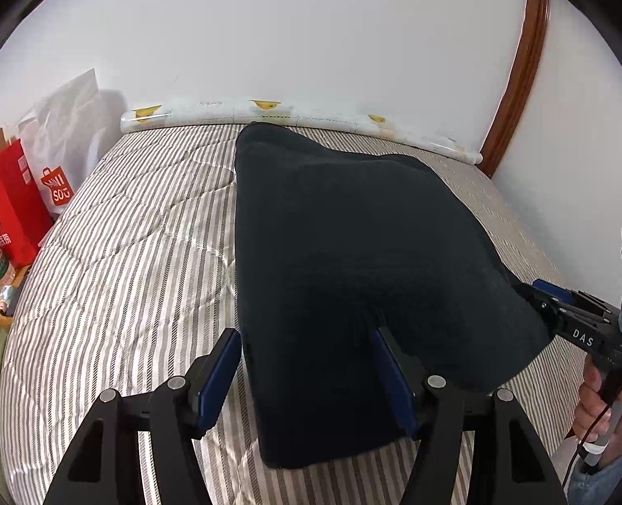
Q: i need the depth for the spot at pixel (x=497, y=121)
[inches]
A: 21.6 in.
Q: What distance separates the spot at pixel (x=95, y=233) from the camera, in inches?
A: 7.7 in.
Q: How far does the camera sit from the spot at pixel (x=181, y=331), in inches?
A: 6.1 in.
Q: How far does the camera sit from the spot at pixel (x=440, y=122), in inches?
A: 22.0 in.
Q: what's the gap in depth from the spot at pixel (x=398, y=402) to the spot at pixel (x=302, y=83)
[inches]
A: 14.2 in.
